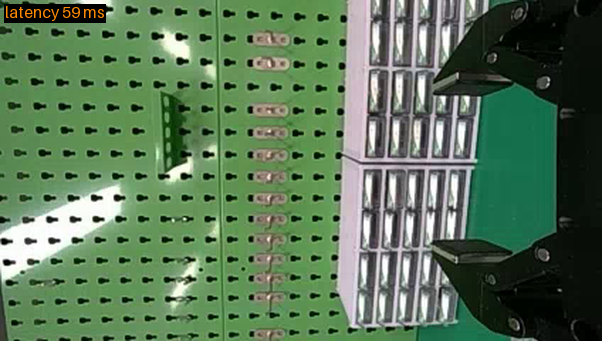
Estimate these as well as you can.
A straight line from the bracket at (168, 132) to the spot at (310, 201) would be 13 inches long.
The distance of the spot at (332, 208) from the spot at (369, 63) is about 13 inches.
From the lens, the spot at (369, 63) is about 21 inches away.
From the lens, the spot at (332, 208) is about 29 inches away.
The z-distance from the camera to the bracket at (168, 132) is 25 inches.
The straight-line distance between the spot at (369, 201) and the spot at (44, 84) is 28 inches.
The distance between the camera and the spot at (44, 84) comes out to 25 inches.
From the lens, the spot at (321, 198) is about 29 inches away.
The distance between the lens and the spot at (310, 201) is 28 inches.
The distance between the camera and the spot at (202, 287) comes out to 29 inches.
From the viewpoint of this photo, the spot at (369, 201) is 22 inches away.
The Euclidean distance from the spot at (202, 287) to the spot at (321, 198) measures 14 inches.
